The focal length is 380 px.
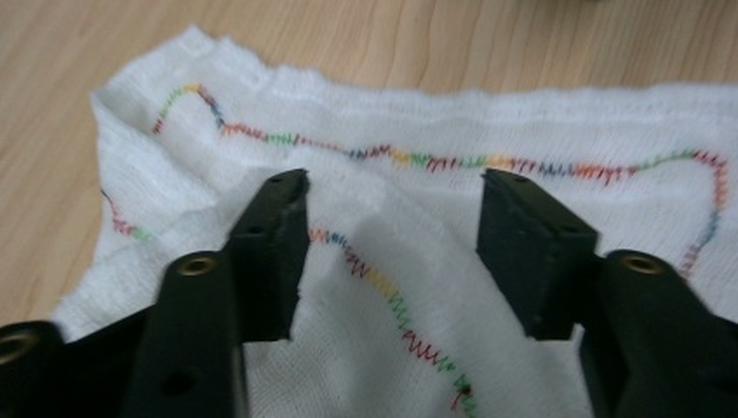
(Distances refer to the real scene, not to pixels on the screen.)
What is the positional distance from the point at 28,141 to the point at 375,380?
0.212 metres

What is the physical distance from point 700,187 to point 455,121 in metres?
0.081

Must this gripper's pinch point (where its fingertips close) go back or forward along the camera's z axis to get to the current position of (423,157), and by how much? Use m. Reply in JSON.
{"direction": "forward", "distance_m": 0.027}

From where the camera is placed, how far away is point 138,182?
0.505 ft

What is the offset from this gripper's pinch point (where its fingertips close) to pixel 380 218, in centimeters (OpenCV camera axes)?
(-0.6, 0.1, 0.4)

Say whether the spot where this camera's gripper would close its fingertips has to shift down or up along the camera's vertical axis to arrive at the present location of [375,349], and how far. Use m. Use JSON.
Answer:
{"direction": "down", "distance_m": 0.032}

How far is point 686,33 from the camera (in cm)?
13.7

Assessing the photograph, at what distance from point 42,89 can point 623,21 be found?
0.274 meters

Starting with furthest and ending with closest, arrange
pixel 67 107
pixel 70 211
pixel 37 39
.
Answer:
pixel 37 39 > pixel 67 107 > pixel 70 211

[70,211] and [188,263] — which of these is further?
[70,211]

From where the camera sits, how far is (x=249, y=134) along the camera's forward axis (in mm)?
155

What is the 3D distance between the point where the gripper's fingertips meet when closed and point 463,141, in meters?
0.045

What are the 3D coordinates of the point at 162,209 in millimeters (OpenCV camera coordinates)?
(-82, 0, 149)

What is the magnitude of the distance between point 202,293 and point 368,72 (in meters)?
0.123

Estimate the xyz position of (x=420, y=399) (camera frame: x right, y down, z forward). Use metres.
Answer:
(0.011, 0.043, 0.084)

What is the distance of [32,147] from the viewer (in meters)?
0.186

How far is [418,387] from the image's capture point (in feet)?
0.280

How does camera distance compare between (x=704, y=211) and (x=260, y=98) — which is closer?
(x=704, y=211)

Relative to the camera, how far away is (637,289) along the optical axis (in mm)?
61

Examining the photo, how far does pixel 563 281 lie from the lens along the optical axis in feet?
0.229

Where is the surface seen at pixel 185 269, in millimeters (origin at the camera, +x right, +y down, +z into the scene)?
(-34, 11, 70)

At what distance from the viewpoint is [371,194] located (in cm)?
12.2

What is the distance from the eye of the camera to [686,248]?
0.382 ft

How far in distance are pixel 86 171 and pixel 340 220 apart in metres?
0.136

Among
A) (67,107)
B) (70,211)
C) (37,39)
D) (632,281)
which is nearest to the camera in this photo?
(632,281)

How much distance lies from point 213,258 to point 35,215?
15.9 cm
